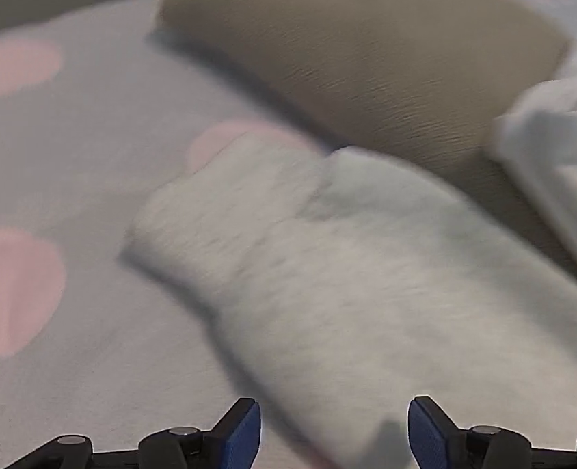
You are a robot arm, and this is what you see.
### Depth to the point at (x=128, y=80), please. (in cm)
33.1cm

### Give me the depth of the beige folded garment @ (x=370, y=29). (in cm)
30.5cm

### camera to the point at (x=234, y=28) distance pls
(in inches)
12.5in

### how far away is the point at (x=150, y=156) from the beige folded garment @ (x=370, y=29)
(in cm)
15.6cm

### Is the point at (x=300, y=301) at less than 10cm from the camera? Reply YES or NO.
NO

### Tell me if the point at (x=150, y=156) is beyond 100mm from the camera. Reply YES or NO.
YES

